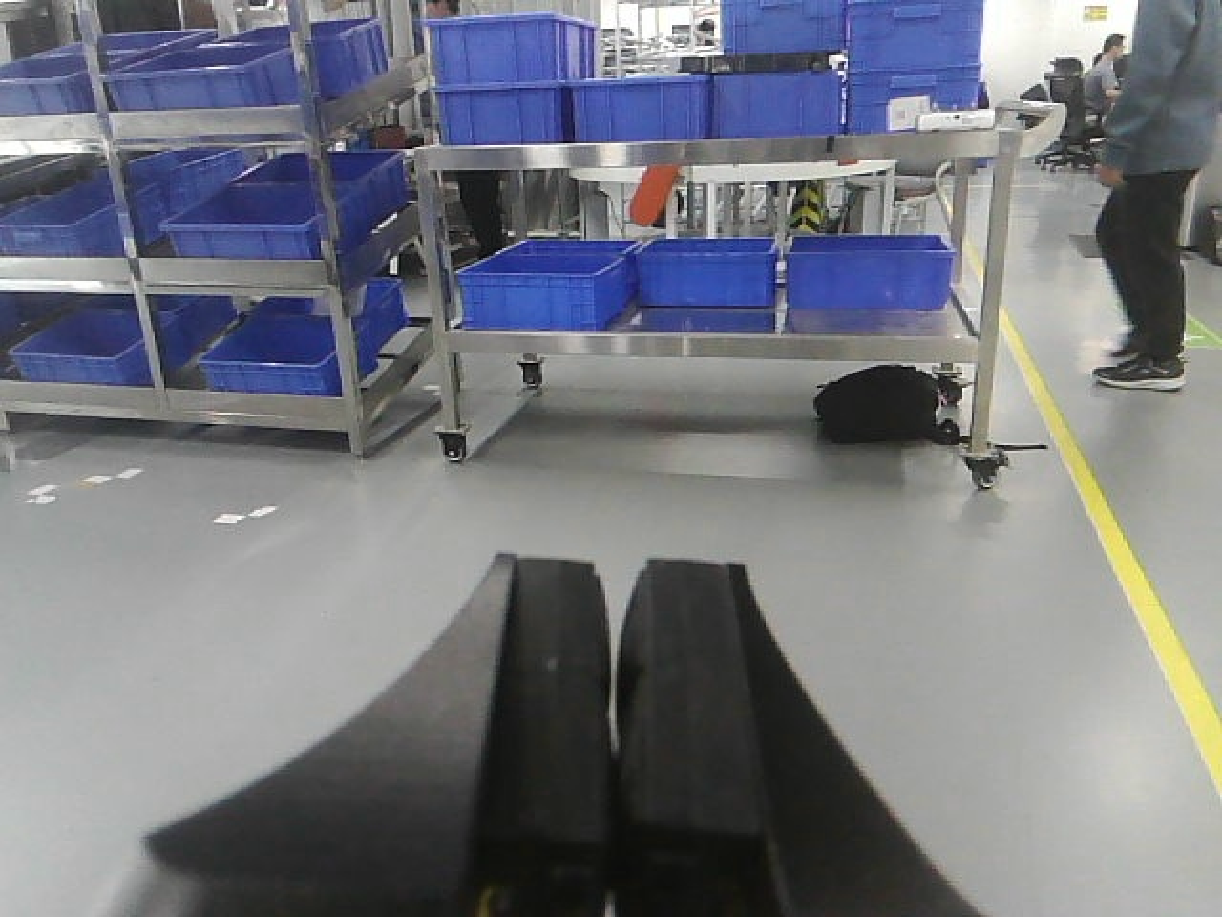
**Question:** If you measured the longest edge of the smaller blue crate near <631, 109> and of the small blue crate near <837, 272>, which would be greater?
**Answer:** The small blue crate

**Question:** I'd like to know the width of the smaller blue crate near <631, 109>. (Unit: metres)
**Answer:** 0.15 m

**Question:** What is the depth value of the smaller blue crate near <631, 109>? (Unit: metres)
**Answer:** 2.41 m

**Question:** distance the small blue crate near <837, 272> and the smaller blue crate near <631, 109>
(Unit: metres)
**Answer:** 0.72 m

**Question:** Tell me the distance from the viewpoint to the small blue crate near <837, 272>. (Unit: metres)
**Answer:** 2.62 m

